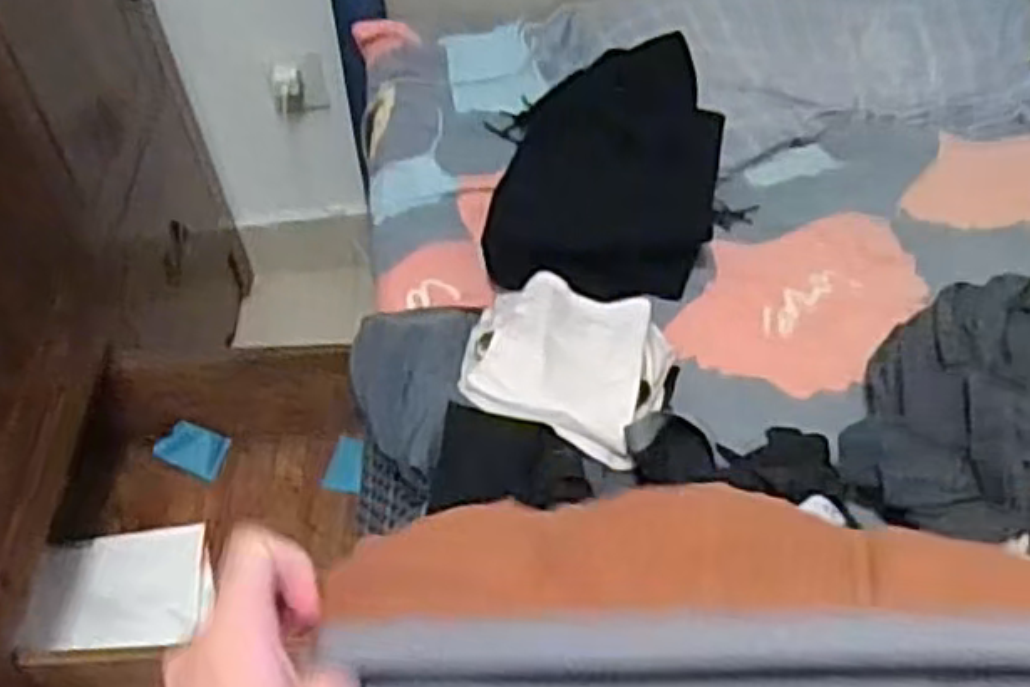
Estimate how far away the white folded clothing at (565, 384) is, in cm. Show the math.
Endpoints: (477, 321), (665, 403)
True span ≈ 17.9 cm
Span in the image = √((665 − 477)² + (403 − 321)²) = 205 px
Focal length ≈ 1070 px
Distance = focal length × true span ÷ span in the image = 1070 × 17.9 ÷ 205 = 93.4 cm
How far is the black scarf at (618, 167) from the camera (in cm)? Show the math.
Endpoints: (669, 31), (669, 301)
True span ≈ 27.4 cm
Span in the image = 301 − 31 = 270 px
Distance = focal length × true span ÷ span in the image = 1070 × 27.4 ÷ 270 = 108.6 cm
